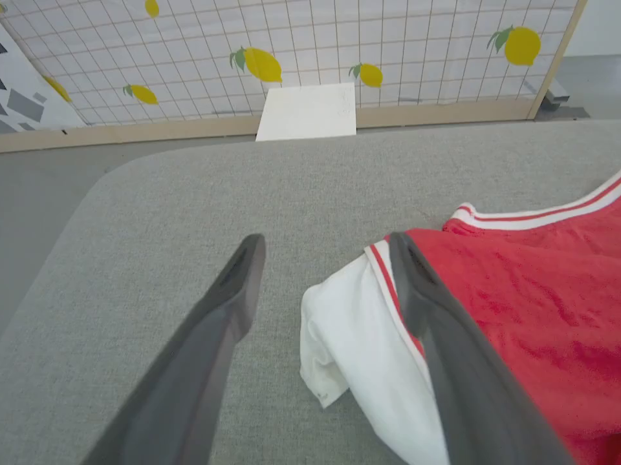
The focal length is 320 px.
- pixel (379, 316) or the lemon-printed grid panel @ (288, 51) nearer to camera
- Pretty sure it's pixel (379, 316).
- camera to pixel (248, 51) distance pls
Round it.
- Approximately 71 cm.
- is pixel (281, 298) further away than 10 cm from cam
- yes
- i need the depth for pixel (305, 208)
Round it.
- Its depth is about 27 cm.
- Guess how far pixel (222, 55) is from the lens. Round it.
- Its depth is about 72 cm.
